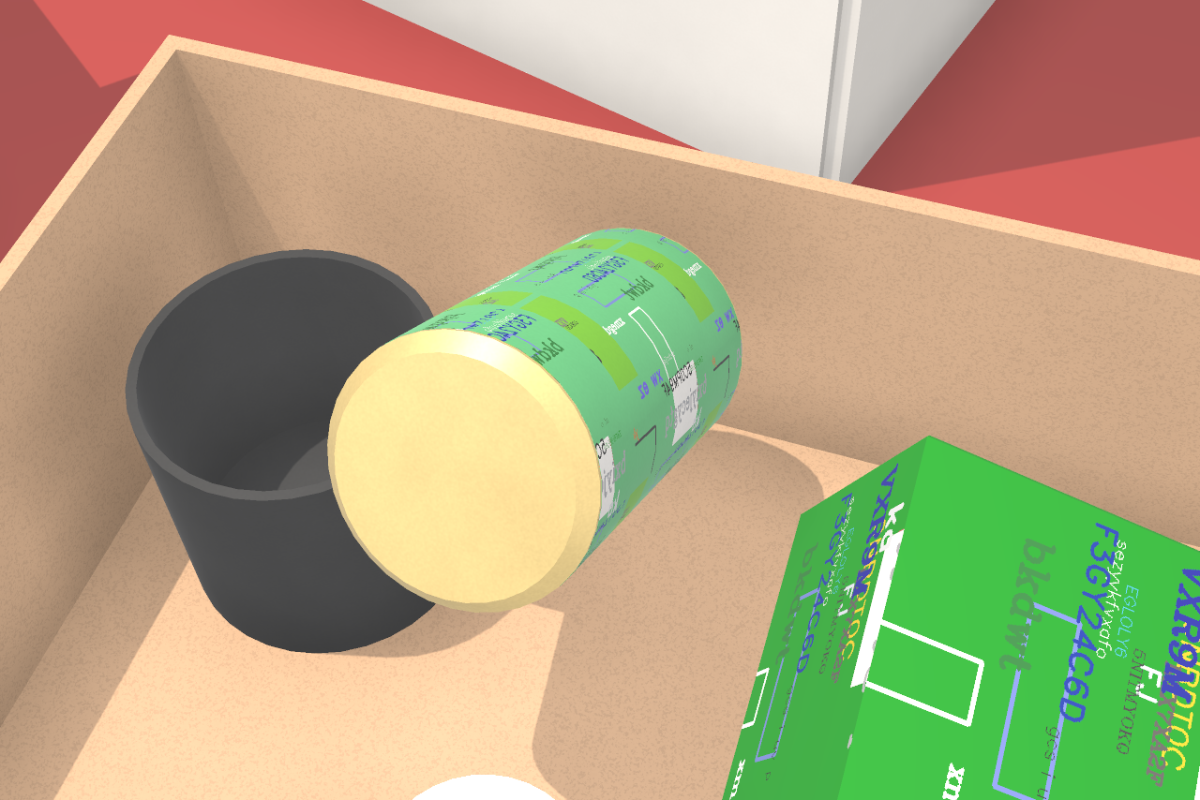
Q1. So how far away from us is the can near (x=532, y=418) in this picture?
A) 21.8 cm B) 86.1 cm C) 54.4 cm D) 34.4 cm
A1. D)

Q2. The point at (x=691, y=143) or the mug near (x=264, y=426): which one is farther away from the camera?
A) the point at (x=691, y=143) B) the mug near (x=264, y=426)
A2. A)

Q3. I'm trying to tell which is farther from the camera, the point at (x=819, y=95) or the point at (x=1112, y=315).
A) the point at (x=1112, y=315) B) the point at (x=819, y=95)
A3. B)

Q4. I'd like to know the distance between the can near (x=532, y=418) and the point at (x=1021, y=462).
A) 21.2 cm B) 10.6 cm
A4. A)

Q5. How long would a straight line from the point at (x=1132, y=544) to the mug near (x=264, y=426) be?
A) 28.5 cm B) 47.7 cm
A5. A)

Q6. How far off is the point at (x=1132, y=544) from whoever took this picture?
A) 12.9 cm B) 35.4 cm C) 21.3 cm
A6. B)

